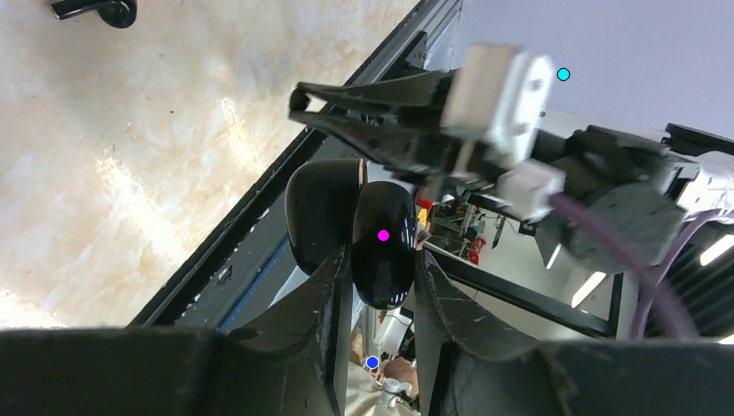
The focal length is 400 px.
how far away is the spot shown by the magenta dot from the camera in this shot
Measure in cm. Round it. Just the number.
13
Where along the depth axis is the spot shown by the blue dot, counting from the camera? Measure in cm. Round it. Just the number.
109
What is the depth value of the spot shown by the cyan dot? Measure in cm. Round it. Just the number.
75
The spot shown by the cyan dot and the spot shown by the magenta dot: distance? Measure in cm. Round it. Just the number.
77
